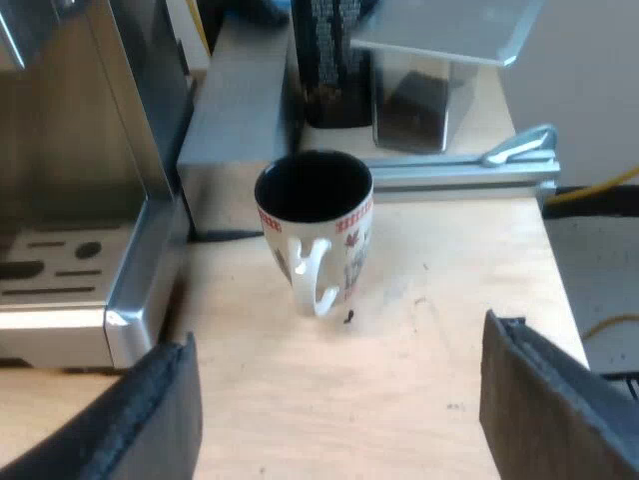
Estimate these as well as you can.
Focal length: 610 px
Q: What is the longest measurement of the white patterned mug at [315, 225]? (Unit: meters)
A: I'd say 0.12 m.
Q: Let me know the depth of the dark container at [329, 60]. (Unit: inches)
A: I'd estimate 23 in.
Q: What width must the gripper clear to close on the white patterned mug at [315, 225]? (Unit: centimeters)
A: Close to 7 cm.
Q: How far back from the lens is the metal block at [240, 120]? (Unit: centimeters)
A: Close to 53 cm.
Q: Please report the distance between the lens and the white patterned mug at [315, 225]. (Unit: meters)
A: Somewhere near 0.39 m.
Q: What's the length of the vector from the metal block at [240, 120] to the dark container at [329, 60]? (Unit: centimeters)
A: Straight line: 12 cm.
